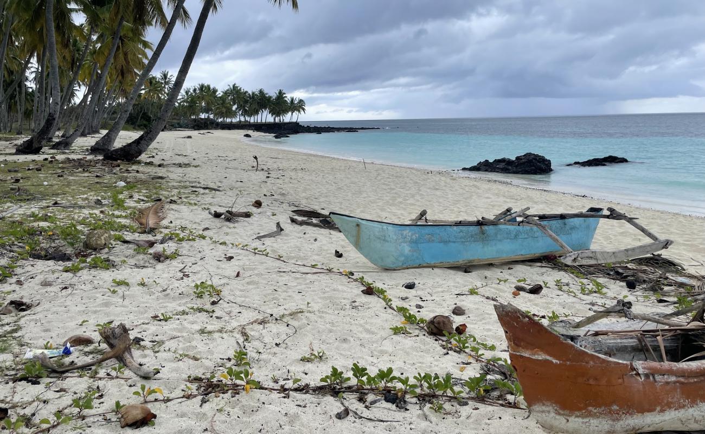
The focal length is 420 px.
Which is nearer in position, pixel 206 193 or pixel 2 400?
pixel 2 400

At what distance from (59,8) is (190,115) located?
63.3m

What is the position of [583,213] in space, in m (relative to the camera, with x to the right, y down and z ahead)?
(3.28, -0.05, 6.03)

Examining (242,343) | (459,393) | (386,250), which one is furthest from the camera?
(386,250)

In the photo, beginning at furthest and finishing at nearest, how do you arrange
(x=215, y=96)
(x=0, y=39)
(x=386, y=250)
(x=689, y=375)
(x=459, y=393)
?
(x=215, y=96)
(x=0, y=39)
(x=386, y=250)
(x=459, y=393)
(x=689, y=375)

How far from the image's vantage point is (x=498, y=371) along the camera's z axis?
10.3 feet

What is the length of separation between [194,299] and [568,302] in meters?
3.95

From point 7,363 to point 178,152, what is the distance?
18270mm

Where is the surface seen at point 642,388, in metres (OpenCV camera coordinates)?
(1.49, 0.88, 2.18)

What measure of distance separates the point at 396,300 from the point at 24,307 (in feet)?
11.2

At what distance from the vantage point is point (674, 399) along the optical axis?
2205mm

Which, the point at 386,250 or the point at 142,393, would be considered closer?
the point at 142,393

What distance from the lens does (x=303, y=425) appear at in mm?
2477

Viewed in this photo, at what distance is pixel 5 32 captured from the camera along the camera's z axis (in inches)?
704

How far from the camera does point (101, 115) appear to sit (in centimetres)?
3325

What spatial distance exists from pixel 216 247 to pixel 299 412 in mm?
3549

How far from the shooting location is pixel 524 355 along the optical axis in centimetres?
233

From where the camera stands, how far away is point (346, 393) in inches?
110

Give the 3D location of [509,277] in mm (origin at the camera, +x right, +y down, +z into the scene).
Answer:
(2050, 790, 5531)

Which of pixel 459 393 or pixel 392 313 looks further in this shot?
pixel 392 313

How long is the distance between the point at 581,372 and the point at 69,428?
2.71 m

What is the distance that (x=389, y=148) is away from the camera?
136 ft

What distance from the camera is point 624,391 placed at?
218 cm
